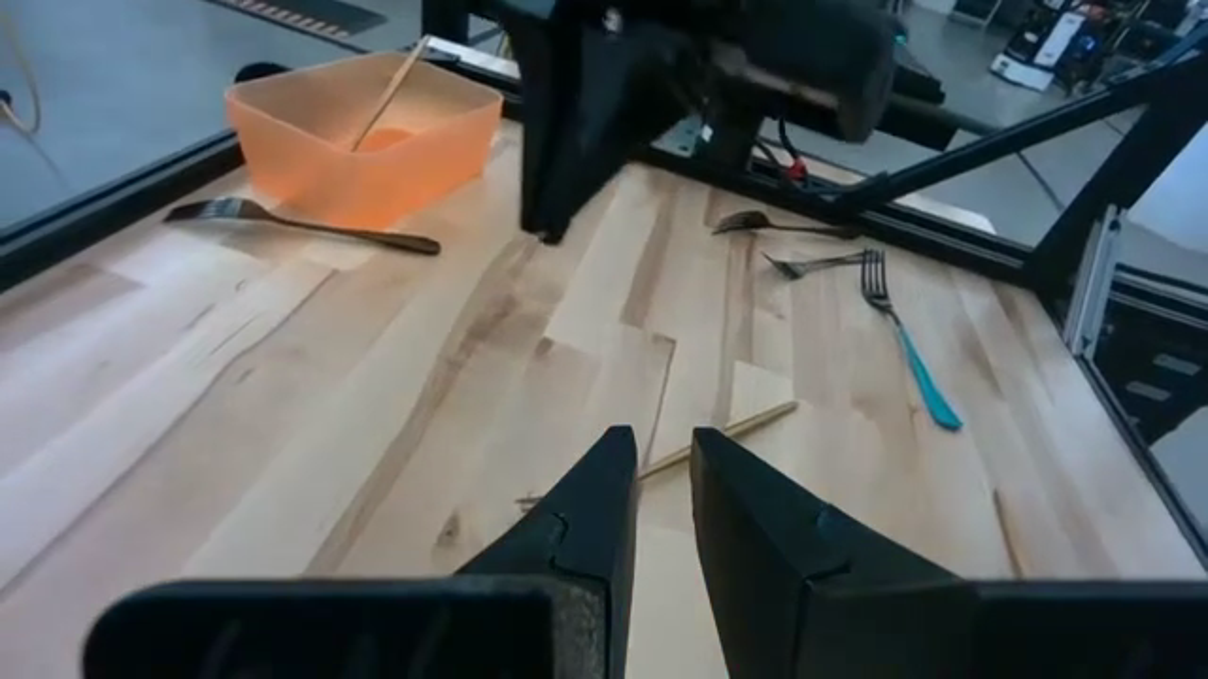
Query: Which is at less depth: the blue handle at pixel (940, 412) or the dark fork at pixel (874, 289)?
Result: the blue handle
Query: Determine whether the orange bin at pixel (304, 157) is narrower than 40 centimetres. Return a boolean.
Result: true
